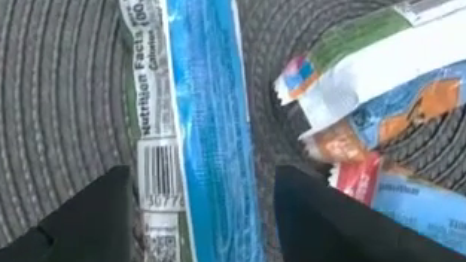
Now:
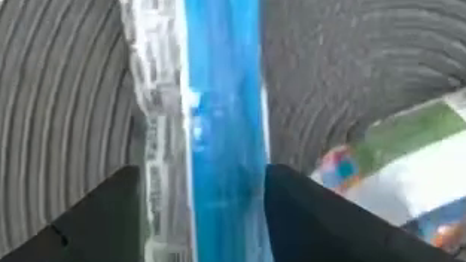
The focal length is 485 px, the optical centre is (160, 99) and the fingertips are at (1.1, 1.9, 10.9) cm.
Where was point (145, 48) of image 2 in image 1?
out of view
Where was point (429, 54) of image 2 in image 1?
out of view
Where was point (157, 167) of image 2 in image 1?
[144, 75]
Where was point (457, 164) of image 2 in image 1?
[400, 57]
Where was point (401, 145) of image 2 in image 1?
[352, 43]
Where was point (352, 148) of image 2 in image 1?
[311, 51]
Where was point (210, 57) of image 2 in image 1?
out of view
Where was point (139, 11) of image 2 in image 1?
out of view
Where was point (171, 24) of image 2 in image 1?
out of view
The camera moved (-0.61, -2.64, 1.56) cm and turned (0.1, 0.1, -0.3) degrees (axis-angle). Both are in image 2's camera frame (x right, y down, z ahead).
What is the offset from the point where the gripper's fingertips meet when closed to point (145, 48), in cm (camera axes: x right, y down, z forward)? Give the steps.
In image 1: out of view, so can't triangulate
Estimated depth ≈ 12.3 cm
Right of the camera = (x − centre x) × depth ÷ focal length = (145 − 160) × 12.3 ÷ 485 = -0.4 cm
Down from the camera = (y − centre y) × depth ÷ focal length = (48 − 99) × 12.3 ÷ 485 = -1.3 cm
From the fingertips = (right, down, depth) − fingertips = (-0.4, -1.3, 12.3) − (1.1, 1.9, 10.9) = (-1.5, -3.2, 1.4) cm
Is that point where the fingertips would close? no
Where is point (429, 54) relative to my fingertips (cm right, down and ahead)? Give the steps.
In image 1: out of view, so can't triangulate
Estimated depth ≈ 13.9 cm
Right of the camera = (x − centre x) × depth ÷ focal length = (429 − 160) × 13.9 ÷ 485 = 7.7 cm
Down from the camera = (y − centre y) × depth ÷ focal length = (54 − 99) × 13.9 ÷ 485 = -1.3 cm
From the fingertips = (right, down, depth) − fingertips = (7.7, -1.3, 13.9) − (1.1, 1.9, 10.9) = (6.6, -3.2, 3.0) cm
Is that point where the fingertips would close? no
